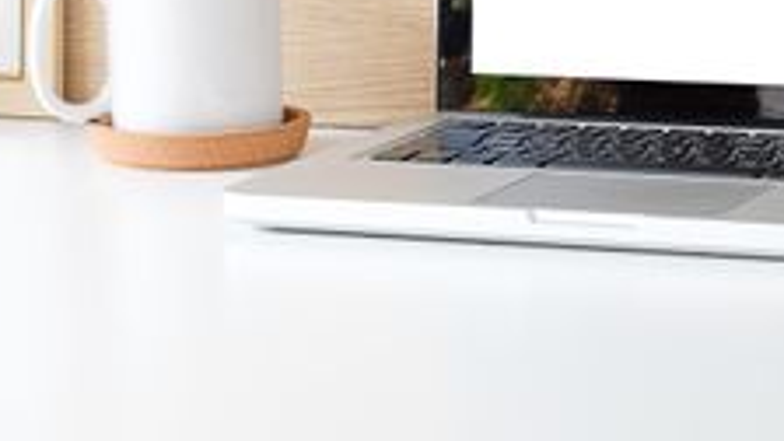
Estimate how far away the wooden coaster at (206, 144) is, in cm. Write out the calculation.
Edge pixels: (97, 151), (310, 131)
Physical size ~ 8.7 cm
Size in pixels = sqrt((310 - 97)**2 + (151 - 131)**2) = 214 px
Focal length ~ 4520 px
Distance from the camera = focal length * physical size / size in pixels = 4520 * 8.7 / 214 = 183.8 cm
